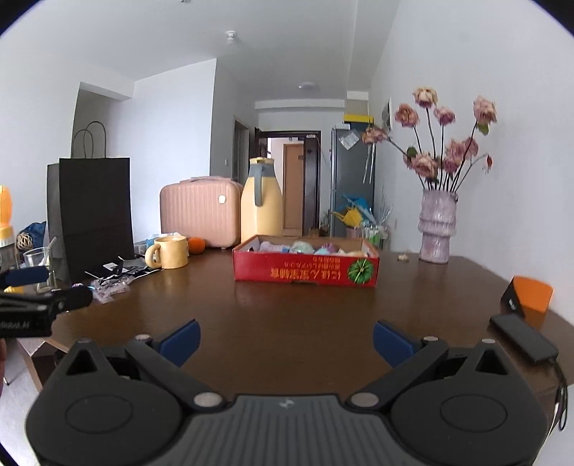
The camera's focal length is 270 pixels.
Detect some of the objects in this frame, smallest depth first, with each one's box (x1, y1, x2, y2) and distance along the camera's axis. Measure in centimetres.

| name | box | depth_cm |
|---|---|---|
| dried pink flower | [474, 96, 497, 125] | 48.6 |
| black paper bag | [47, 158, 134, 283] | 55.6 |
| dried pink flower | [434, 107, 455, 126] | 55.7 |
| dried pink flower | [413, 87, 438, 109] | 59.5 |
| red cardboard box | [232, 235, 379, 287] | 59.7 |
| dried pink flower | [462, 137, 479, 158] | 61.4 |
| dried pink flower | [445, 139, 466, 165] | 61.5 |
| dried pink flower | [411, 152, 438, 179] | 63.1 |
| dried pink flower | [395, 103, 419, 128] | 64.2 |
| dried pink flower | [442, 157, 460, 174] | 64.4 |
| yellow mug | [145, 236, 188, 269] | 67.6 |
| dried pink flower | [361, 126, 388, 144] | 67.6 |
| pink ceramic vase | [418, 189, 458, 264] | 76.3 |
| yellow thermos jug | [241, 157, 283, 242] | 81.1 |
| orange fruit | [188, 237, 206, 254] | 84.2 |
| pink suitcase | [160, 177, 243, 248] | 88.2 |
| gray refrigerator | [330, 129, 376, 237] | 321.4 |

